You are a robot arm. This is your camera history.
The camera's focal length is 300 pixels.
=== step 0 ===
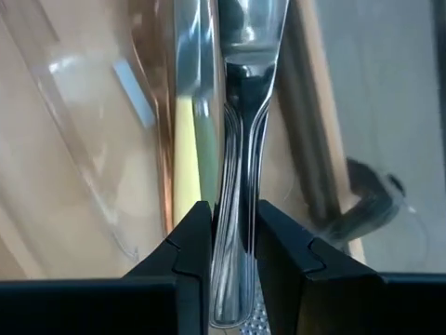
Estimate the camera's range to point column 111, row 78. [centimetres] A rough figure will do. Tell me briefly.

The camera is 19cm from point column 111, row 78.

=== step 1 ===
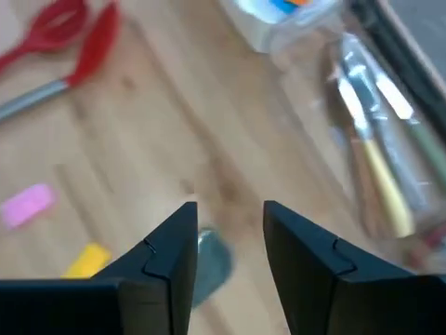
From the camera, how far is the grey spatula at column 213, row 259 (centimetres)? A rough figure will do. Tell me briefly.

33cm from the camera.

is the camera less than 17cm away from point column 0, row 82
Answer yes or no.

no

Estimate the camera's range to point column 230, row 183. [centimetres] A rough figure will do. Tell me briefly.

Depth: 35cm.

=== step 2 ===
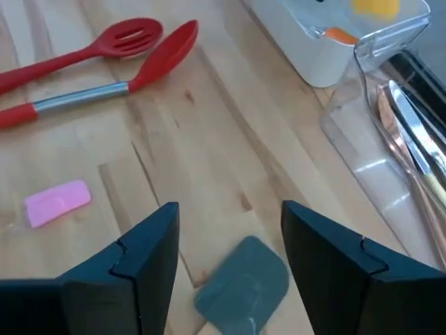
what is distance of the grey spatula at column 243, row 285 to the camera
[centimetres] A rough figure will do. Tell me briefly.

28cm or so.

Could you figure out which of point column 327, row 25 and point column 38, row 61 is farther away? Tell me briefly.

Point column 327, row 25, I'd say.

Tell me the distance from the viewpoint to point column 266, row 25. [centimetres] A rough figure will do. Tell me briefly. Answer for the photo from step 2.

The camera is 41cm from point column 266, row 25.

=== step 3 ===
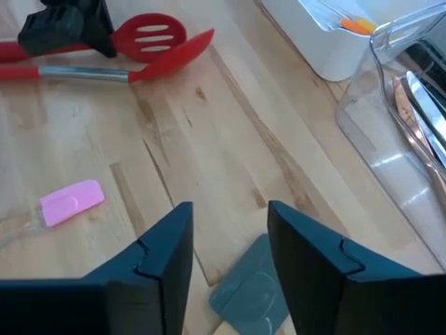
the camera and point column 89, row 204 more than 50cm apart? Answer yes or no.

no

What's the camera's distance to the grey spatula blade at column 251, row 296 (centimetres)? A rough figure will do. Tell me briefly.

The depth is 27cm.

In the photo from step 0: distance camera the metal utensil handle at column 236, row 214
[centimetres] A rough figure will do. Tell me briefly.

Around 10cm.

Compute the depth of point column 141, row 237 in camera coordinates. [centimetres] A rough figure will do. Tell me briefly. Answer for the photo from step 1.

34cm, roughly.

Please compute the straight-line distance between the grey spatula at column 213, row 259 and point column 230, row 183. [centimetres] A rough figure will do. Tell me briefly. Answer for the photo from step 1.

About 9cm.

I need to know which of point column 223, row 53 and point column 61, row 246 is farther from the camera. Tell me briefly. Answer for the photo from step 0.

I think point column 61, row 246.

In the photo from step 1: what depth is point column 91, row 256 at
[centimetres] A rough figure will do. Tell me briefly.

34cm.

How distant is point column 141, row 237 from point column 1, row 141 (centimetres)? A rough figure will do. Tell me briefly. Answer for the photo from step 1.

About 21cm apart.

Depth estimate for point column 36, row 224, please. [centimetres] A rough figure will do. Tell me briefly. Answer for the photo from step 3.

Maybe 29cm.

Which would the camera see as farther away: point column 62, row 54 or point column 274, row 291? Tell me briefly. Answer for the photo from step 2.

Looks like point column 62, row 54.

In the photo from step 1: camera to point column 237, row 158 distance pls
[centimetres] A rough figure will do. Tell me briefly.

The depth is 35cm.

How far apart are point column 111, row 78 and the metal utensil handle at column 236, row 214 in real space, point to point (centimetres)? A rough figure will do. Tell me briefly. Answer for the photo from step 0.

About 14cm apart.

